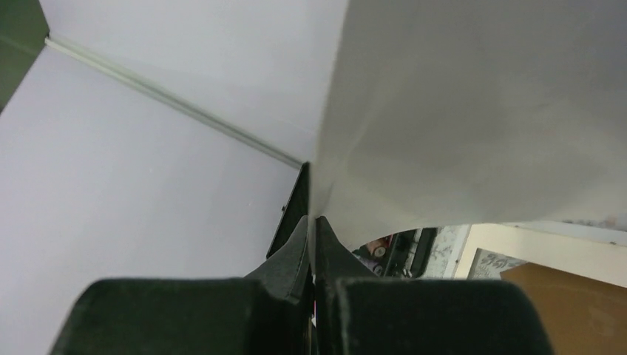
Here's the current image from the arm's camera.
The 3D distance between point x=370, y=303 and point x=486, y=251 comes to 643 mm.
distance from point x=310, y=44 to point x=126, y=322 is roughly 605 mm
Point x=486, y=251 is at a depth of 585 mm.
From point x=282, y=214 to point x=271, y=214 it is 37 mm.
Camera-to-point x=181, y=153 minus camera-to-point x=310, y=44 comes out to 381 mm.
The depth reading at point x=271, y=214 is 1065 mm.
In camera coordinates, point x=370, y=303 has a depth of 31 mm.
